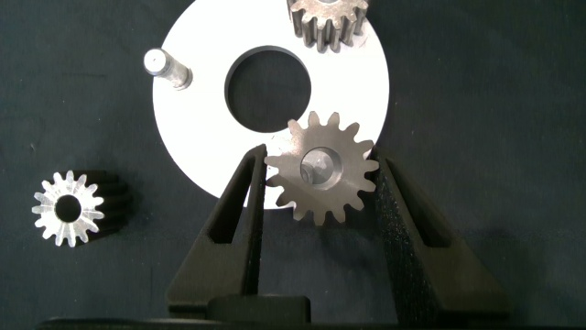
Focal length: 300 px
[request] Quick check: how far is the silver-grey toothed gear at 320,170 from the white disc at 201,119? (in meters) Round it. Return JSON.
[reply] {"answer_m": 0.09}
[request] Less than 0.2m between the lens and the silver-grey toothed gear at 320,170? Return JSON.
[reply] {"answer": true}
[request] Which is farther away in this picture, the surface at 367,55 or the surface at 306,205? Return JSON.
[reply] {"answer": "surface at 367,55"}
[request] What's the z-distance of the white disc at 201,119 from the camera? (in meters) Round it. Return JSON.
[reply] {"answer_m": 0.17}
